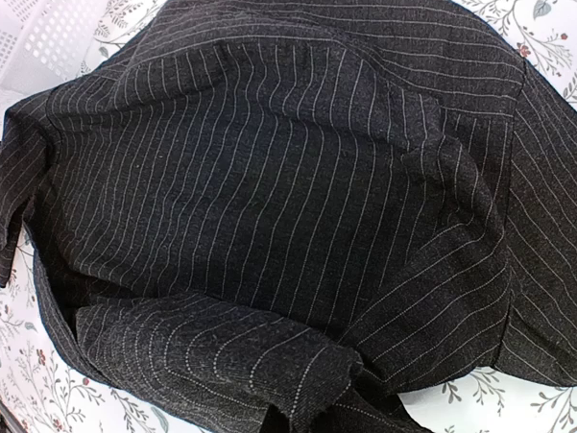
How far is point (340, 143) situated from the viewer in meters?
0.192

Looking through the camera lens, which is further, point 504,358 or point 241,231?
point 241,231

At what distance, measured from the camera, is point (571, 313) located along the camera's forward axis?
13.1cm

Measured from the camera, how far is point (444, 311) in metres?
0.147

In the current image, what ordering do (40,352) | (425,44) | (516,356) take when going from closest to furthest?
(516,356), (425,44), (40,352)

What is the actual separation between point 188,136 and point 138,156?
0.162 ft

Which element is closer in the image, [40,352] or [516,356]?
[516,356]

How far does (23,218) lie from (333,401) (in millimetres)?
311

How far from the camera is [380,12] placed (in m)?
0.191

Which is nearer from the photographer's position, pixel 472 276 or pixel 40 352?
pixel 472 276

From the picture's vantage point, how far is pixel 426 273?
15.2 cm

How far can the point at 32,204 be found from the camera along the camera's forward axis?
254mm

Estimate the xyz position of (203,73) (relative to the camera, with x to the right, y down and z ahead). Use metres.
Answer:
(-0.061, -0.102, 0.214)

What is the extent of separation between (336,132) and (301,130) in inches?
0.95

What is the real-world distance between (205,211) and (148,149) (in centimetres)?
8.2

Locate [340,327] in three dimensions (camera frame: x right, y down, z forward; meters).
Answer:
(0.029, 0.062, 0.175)

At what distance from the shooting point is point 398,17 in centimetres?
18.5

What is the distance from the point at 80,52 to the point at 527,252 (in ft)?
1.544

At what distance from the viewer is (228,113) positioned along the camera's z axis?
8.83 inches

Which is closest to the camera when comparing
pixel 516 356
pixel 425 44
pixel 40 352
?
pixel 516 356

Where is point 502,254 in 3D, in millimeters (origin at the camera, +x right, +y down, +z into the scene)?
(105, 19, 136)

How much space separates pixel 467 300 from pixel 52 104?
354 mm

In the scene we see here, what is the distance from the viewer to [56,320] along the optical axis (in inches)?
7.34
